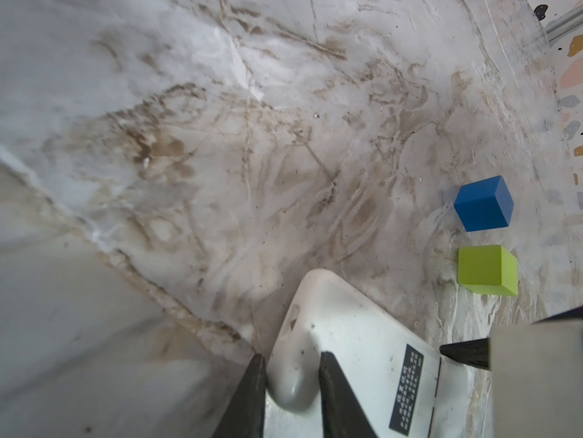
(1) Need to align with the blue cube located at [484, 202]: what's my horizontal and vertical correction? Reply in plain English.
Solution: Shift it 0.158 m right and 0.015 m up.
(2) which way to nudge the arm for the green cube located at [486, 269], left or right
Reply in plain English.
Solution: Confirmed: right.
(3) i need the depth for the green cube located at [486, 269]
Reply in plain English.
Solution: 0.190 m.
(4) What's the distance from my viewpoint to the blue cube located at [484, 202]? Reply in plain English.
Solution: It's 0.200 m away.
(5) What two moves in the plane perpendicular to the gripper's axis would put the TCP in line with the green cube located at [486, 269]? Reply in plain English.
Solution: Move 0.151 m right and 0.024 m down.
